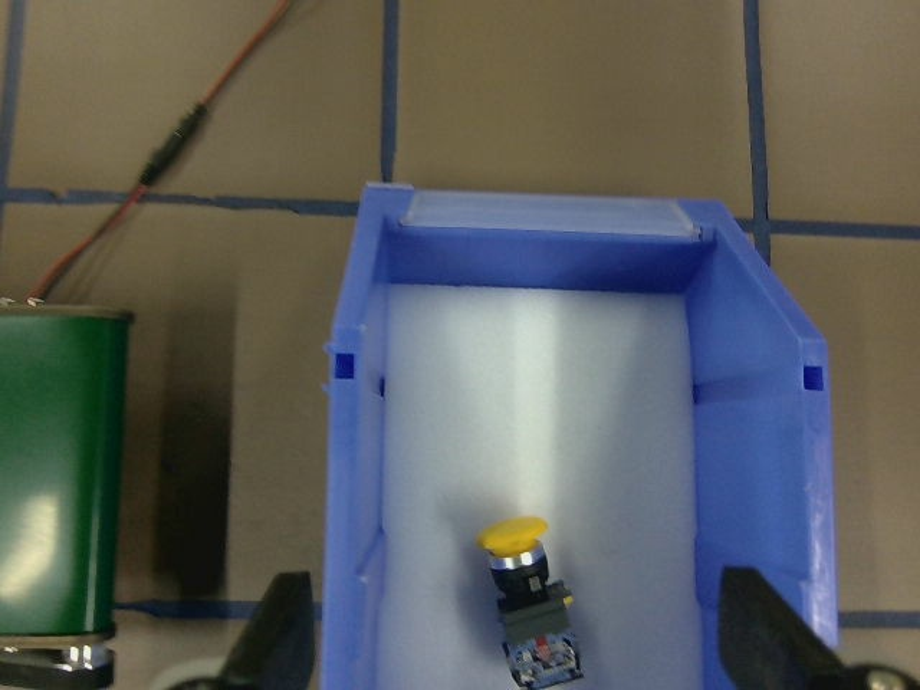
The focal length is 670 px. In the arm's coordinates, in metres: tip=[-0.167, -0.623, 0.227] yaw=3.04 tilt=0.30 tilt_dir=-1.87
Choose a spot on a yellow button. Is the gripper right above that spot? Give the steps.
Yellow button: pixel (509, 538)
Going straight down, the gripper lands at: (464, 521)
Offset right in the picture ≈ 0.021 m
Offset up in the picture ≈ -0.006 m
Picture right, in the arm's axes = (cos(yaw), sin(yaw)) = (cos(3.04), sin(3.04)) = (-0.995, 0.101)
Picture up, in the arm's axes = (-sin(yaw), cos(yaw)) = (-0.101, -0.995)
Move = offset right × picture right + offset up × picture up = 0.021 × (-0.995, 0.101) + (-0.006) × (-0.101, -0.995) = (-0.020, 0.008) m
New position = tip + move = (-0.167, -0.623) + (-0.020, 0.008) = (-0.187, -0.615) m
Length of the move = √((-0.020)² + 0.008²) = 0.022 m
Lined up (within 0.02 m)? 0.022 ≥ 0.02, so no
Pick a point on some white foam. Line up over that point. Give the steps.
White foam: pixel (538, 401)
Going straight down, the gripper lands at: (464, 521)
Offset right in the picture ≈ 0.044 m
Offset up in the picture ≈ 0.065 m
Picture right, in the arm's axes = (cos(yaw), sin(yaw)) = (cos(3.04), sin(3.04)) = (-0.995, 0.101)
Picture up, in the arm's axes = (-sin(yaw), cos(yaw)) = (-0.101, -0.995)
Move = offset right × picture right + offset up × picture up = 0.044 × (-0.995, 0.101) + 0.065 × (-0.101, -0.995) = (-0.050, -0.060) m
New position = tip + move = (-0.167, -0.623) + (-0.050, -0.060) = (-0.217, -0.683) m
Length of the move = √((-0.050)² + (-0.060)²) = 0.078 m
Lined up before the move (within 0.02 m)? 0.078 ≥ 0.02, so no
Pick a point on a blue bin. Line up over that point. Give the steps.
Blue bin: pixel (758, 355)
Going straight down, the gripper lands at: (464, 521)
Offset right in the picture ≈ 0.135 m
Offset up in the picture ≈ 0.077 m
Picture right, in the arm's axes = (cos(yaw), sin(yaw)) = (cos(3.04), sin(3.04)) = (-0.995, 0.101)
Picture up, in the arm's axes = (-sin(yaw), cos(yaw)) = (-0.101, -0.995)
Move = offset right × picture right + offset up × picture up = 0.135 × (-0.995, 0.101) + 0.077 × (-0.101, -0.995) = (-0.142, -0.063) m
New position = tip + move = (-0.167, -0.623) + (-0.142, -0.063) = (-0.309, -0.686) m
Length of the move = √((-0.142)² + (-0.063)²) = 0.155 m
Lined up before the move (within 0.02 m)? 0.155 ≥ 0.02, so no
